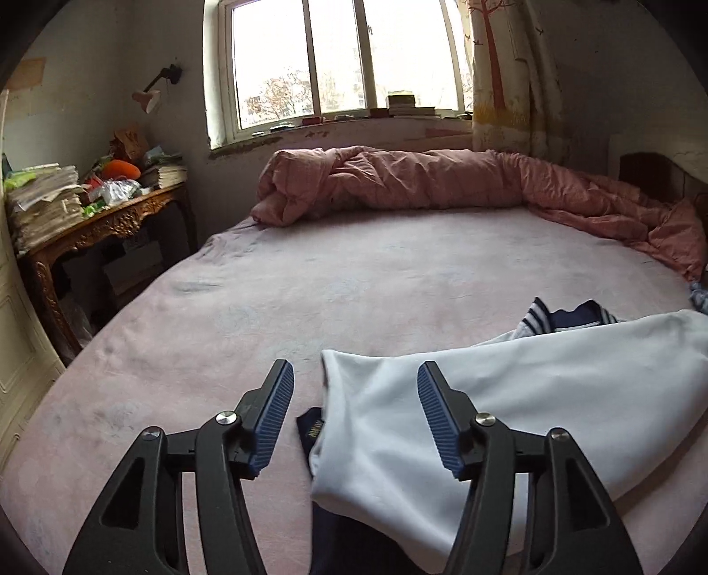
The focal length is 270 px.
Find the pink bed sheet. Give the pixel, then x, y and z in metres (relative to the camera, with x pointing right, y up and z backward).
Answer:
(332, 283), at (-0.031, 0.019, -0.434)

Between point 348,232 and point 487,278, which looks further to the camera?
point 348,232

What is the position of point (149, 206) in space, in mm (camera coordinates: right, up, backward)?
(-820, 361, -831)

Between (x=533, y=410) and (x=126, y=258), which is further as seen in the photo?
(x=126, y=258)

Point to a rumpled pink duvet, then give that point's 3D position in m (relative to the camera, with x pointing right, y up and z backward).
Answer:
(443, 182), at (0.292, 0.365, -0.786)

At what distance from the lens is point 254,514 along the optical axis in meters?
0.133

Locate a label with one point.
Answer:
(313, 430)

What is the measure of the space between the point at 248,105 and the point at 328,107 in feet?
1.423

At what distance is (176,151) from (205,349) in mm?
1276

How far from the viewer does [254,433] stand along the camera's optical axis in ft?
0.235

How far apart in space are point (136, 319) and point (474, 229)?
2.564 feet

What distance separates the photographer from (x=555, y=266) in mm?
424

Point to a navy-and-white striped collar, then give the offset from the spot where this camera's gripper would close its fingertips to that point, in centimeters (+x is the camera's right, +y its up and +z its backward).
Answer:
(558, 316), offset (28.0, 0.6, -16.1)

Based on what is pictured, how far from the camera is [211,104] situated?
3.166ft

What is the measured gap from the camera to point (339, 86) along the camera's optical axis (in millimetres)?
1040

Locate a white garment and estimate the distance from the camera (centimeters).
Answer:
(509, 398), 17.2 centimeters

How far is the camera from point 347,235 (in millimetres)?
646

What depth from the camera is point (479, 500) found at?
4.5cm

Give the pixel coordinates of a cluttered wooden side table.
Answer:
(89, 221)

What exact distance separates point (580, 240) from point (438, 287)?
53.6cm

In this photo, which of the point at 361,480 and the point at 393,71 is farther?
the point at 393,71

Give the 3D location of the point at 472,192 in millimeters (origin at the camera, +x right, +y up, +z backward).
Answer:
(402, 345, -797)

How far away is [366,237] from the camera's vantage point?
61.9cm
